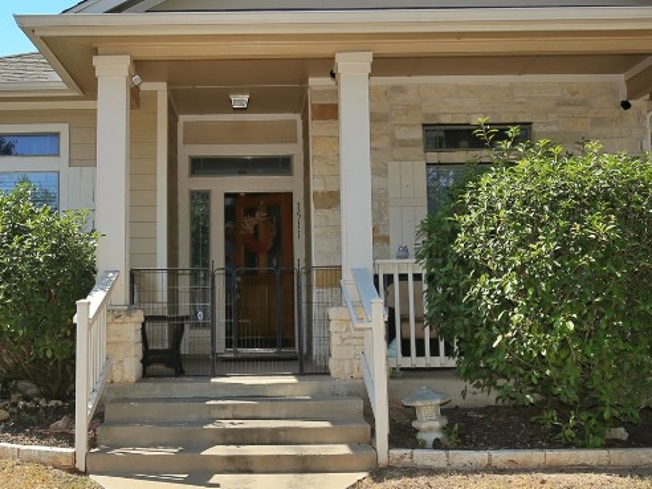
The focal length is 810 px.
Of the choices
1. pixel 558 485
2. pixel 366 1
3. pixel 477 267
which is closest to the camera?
pixel 558 485

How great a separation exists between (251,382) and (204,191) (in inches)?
148

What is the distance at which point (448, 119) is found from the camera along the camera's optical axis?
9.14 metres

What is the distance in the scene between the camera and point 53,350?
6.58m

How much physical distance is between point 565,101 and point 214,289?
476 centimetres

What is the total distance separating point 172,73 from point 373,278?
3073 millimetres

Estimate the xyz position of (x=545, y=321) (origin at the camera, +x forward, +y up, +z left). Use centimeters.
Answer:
(596, -55, -154)

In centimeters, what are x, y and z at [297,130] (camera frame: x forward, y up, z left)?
(1015, 144, 38)

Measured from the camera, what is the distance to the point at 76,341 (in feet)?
20.4

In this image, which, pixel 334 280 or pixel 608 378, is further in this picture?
pixel 334 280

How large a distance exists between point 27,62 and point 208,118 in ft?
8.03

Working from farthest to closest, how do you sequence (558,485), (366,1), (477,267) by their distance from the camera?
(366,1) > (477,267) > (558,485)

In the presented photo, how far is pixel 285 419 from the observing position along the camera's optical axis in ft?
21.1

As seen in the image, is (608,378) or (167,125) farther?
(167,125)

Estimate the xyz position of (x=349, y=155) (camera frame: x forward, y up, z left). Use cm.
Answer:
(737, 81, -19)

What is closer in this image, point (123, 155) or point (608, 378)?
point (608, 378)

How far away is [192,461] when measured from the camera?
5.75m

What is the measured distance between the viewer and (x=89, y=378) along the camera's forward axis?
19.3ft

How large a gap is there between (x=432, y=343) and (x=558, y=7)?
3.37 meters

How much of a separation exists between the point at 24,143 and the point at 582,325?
260 inches

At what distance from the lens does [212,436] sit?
608 centimetres

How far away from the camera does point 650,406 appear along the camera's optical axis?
20.8ft

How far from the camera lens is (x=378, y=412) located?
5.88 m
